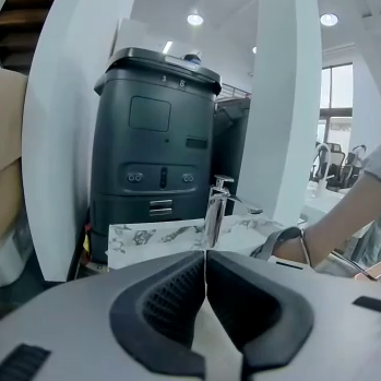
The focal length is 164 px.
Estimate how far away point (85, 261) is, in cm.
63.5
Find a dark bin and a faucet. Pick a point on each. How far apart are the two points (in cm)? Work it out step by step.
Dark bin: pixel (149, 144), depth ≈ 63.7 cm
Faucet: pixel (216, 206), depth ≈ 35.6 cm
Gap across the image ≈ 30.6 cm
Depth gap = 63.7 − 35.6 = 28.1 cm
Distance = √(gap across the image² + depth gap²) = √(30.6² + 28.1²) = 41.5 cm
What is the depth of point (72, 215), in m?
0.692
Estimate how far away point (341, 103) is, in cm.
377.4
